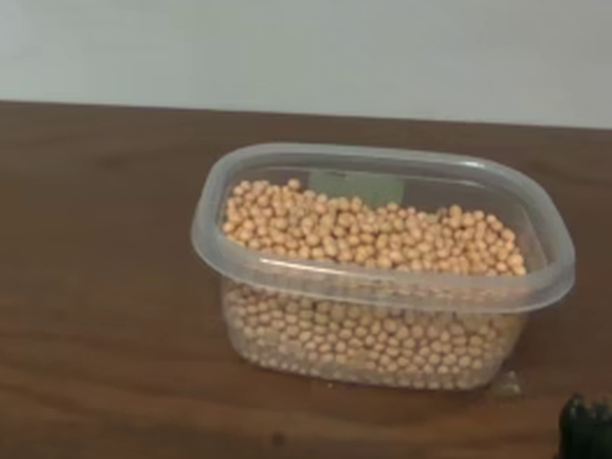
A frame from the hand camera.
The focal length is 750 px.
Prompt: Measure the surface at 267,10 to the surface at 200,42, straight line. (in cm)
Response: 5.8 centimeters

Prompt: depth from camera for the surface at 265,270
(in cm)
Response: 30.7 centimeters

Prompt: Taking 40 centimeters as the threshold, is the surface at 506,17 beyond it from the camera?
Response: yes

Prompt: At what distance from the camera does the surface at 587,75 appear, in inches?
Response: 24.2 inches

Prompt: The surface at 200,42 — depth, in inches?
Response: 23.2 inches

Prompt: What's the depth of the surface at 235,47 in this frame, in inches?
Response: 23.3 inches

